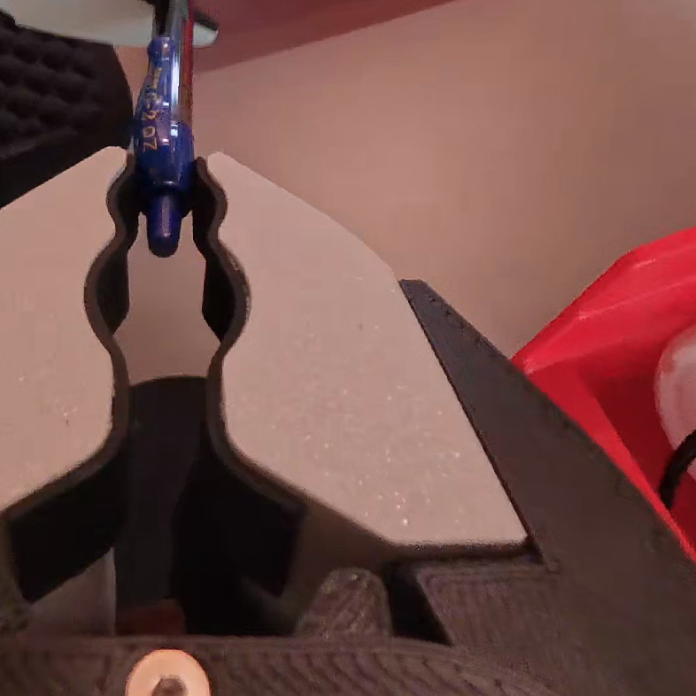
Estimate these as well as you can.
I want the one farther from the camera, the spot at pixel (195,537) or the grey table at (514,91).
The grey table at (514,91).

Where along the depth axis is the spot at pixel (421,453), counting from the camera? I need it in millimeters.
About 80 mm.

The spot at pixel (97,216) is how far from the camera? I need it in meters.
About 0.099 m.

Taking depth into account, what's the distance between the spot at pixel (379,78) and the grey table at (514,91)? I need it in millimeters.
About 66 mm.

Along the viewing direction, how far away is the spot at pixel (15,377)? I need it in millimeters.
About 76 mm.

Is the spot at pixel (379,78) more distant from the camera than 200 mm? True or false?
True.

